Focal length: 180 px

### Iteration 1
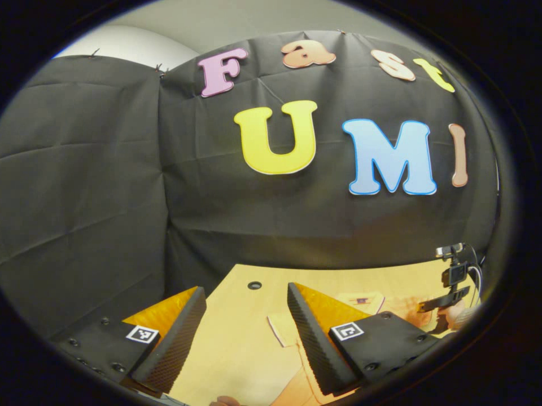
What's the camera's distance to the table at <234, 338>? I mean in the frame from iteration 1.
37.2 centimetres.

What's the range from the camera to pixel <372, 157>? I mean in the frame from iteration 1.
65.3 centimetres.


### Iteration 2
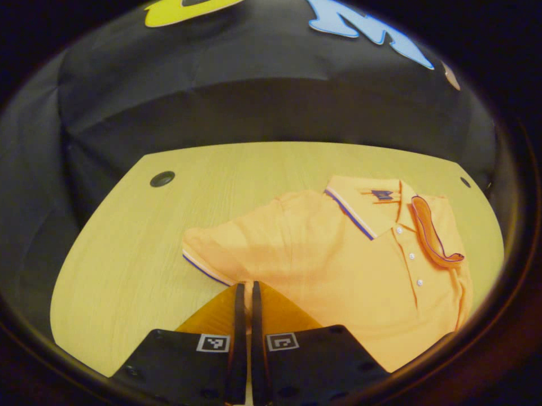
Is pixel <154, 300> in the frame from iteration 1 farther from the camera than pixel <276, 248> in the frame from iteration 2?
Yes.

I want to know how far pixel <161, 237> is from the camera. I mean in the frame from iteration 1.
85.9 centimetres.

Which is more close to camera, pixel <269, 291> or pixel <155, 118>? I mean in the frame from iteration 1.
Pixel <269, 291>.

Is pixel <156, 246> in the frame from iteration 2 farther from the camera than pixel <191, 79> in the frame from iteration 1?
No.

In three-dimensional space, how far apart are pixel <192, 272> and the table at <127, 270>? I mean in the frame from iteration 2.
9.2 centimetres.

